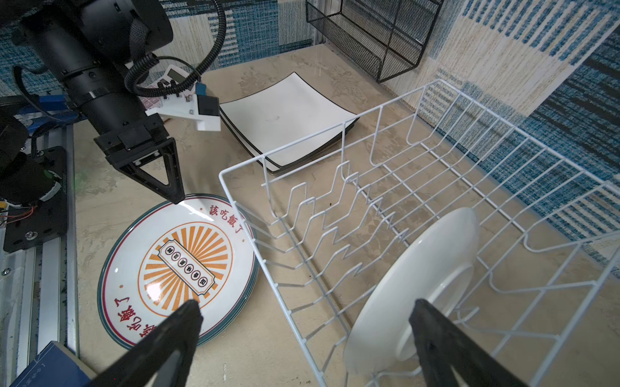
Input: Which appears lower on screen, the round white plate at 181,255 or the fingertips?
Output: In the picture, the fingertips appear lower than the round white plate at 181,255.
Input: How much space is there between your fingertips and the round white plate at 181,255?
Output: The fingertips are 0.289 m from the round white plate at 181,255.
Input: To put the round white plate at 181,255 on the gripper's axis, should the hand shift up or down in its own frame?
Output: To aim directly at the round white plate at 181,255, the end effector must shift, in its own frame, down.
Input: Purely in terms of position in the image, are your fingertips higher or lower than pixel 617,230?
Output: The fingertips are lower in the image.
